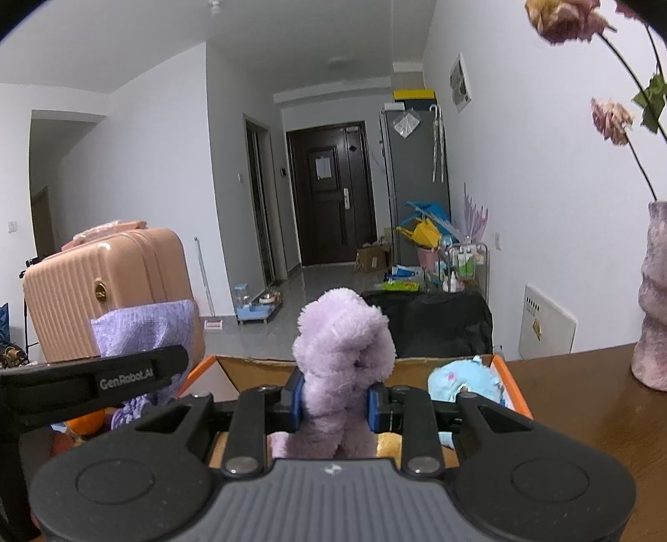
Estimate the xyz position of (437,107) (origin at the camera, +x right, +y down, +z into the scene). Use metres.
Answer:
(0.919, -1.734, 2.282)

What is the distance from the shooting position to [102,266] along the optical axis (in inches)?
11.02

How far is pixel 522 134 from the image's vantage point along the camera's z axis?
0.968 meters

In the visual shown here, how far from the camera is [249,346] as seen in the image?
236.0 cm

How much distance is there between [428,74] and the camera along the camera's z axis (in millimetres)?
2388

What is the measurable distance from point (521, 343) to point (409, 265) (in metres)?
1.713

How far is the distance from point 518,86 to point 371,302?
1093mm

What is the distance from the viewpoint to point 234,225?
9.027 ft

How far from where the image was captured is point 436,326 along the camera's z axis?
3.339ft

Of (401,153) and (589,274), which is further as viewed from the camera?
(401,153)

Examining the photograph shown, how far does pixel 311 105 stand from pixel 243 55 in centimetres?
166.0

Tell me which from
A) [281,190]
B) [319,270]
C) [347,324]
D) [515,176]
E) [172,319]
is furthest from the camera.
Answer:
[319,270]

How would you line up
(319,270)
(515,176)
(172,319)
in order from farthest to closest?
(319,270)
(515,176)
(172,319)

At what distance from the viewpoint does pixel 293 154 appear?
13.957 feet

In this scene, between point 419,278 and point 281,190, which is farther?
point 281,190

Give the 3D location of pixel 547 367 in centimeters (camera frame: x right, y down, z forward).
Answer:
(29.6, 9.1, 35.2)

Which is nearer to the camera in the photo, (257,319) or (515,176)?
(515,176)

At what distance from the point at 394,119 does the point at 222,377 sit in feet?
8.986

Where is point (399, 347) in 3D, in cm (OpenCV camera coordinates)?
(23.0, 16.1, 107.1)

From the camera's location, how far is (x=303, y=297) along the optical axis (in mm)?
3399

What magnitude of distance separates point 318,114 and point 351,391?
15.548 feet

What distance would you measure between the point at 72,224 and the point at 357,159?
12.999 feet

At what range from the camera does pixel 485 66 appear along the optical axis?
1102 mm
